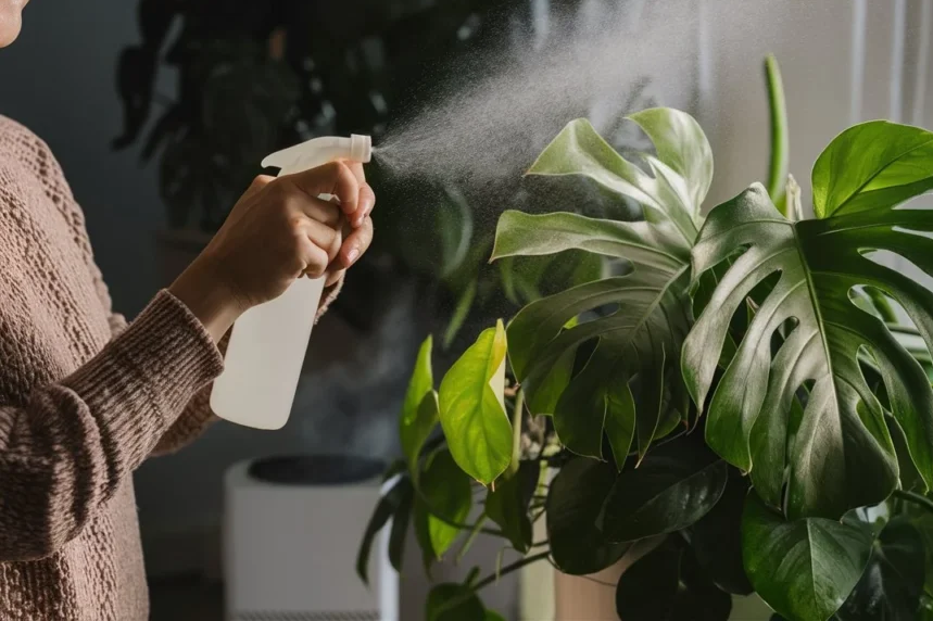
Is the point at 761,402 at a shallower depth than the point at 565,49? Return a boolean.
true
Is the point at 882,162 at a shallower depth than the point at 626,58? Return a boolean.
true
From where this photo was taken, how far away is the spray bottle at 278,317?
46.2 inches
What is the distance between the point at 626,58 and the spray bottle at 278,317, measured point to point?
16.7 inches
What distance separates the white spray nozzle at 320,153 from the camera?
44.0 inches
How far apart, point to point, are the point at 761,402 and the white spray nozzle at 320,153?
14.3 inches
